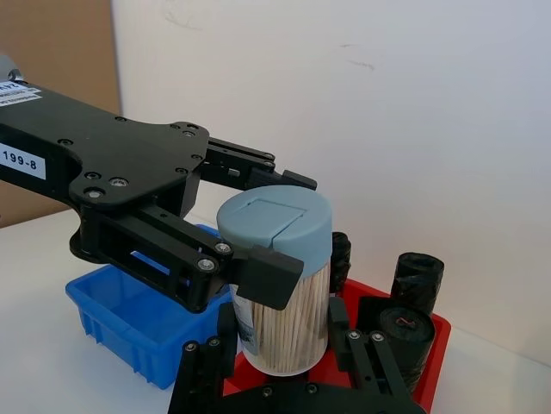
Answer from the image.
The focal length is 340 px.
Query: depth from camera for the point at 502,312
[centimetres] Return JSON.
Result: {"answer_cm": 46.0}
Query: depth from camera for the point at 283,272
[centimetres] Return JSON.
Result: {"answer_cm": 11.1}
Query: depth from camera for the point at 537,57
[centimetres] Return JSON.
Result: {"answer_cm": 36.5}
